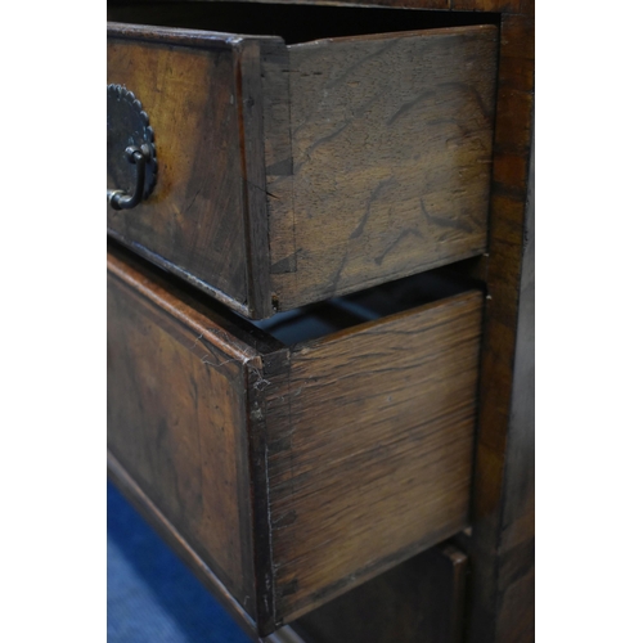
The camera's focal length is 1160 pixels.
Q1. From this vantage point, how far off is the metal drop handle near 140,180 in mm? Number only.
A1. 721

